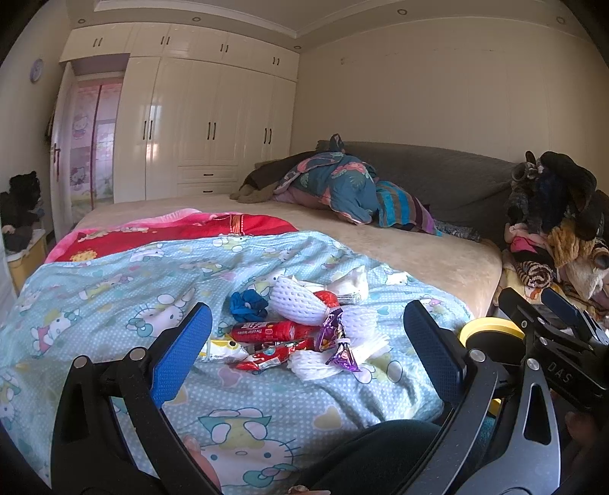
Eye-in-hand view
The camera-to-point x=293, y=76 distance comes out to two hundred eighty-seven centimetres.
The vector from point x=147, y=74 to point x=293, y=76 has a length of two hundred nine centimetres.
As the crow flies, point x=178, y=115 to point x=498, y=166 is three hundred fifteen centimetres.
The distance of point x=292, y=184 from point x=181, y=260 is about one hundred thirty-two centimetres.
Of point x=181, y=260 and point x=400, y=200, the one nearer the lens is point x=181, y=260.
